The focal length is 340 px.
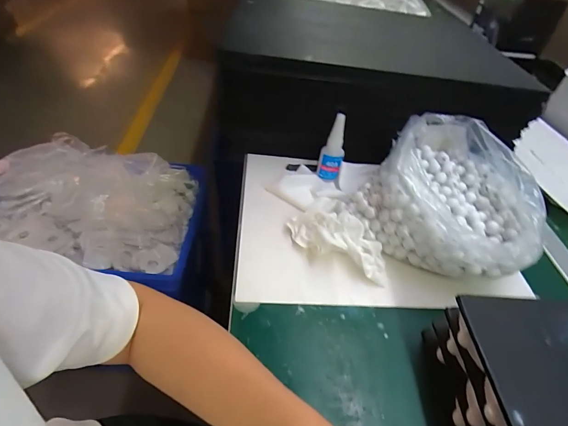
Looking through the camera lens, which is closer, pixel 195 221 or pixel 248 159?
pixel 248 159

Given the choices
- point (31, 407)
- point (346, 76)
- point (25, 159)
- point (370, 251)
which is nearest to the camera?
point (31, 407)

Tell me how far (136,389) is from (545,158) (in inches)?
32.87

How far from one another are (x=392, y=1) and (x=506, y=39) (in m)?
0.38

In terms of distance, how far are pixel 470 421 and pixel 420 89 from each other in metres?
0.42

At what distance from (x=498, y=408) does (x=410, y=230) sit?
0.20 m

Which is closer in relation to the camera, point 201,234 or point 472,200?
point 472,200

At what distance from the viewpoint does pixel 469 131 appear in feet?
1.65

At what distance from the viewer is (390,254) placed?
431mm

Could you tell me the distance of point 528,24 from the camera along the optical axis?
3.403 ft

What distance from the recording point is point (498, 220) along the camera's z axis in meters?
0.42

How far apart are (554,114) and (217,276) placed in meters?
1.00

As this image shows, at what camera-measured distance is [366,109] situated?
0.52 m

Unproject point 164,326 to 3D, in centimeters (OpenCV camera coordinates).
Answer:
(-10.5, 10.0, 29.2)

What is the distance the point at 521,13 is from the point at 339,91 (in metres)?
0.91

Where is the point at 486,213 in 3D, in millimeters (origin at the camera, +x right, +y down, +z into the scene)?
(269, 1, 439)

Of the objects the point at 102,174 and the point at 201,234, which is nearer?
the point at 102,174

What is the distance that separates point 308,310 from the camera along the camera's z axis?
0.37 m

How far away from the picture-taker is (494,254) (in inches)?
13.57

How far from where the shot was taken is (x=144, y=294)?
312mm

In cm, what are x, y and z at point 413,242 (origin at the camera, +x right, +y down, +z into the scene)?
(15.7, 3.7, 40.4)

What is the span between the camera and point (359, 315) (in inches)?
14.71

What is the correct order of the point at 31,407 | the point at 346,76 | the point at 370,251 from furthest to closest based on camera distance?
the point at 346,76 → the point at 370,251 → the point at 31,407
